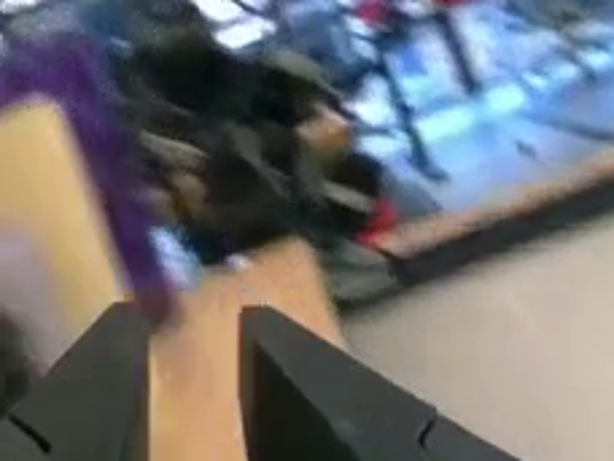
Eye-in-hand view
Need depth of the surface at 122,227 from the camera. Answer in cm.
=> ~46.1cm
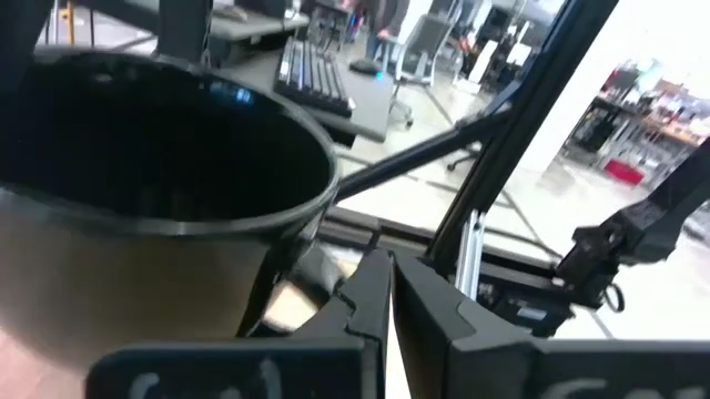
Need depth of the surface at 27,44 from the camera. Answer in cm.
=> ~9.9cm
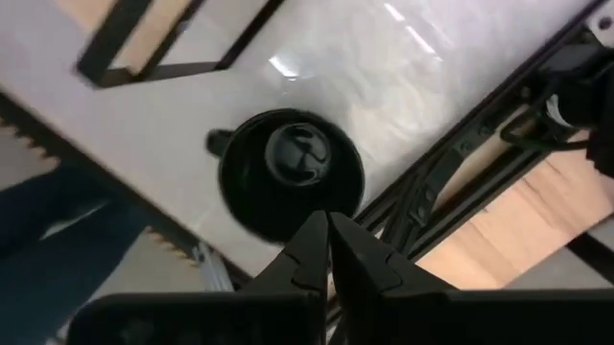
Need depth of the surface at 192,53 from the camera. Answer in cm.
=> ~29.5cm
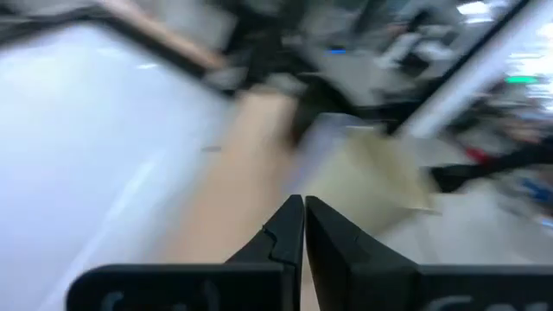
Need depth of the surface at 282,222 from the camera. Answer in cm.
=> ~7.9cm
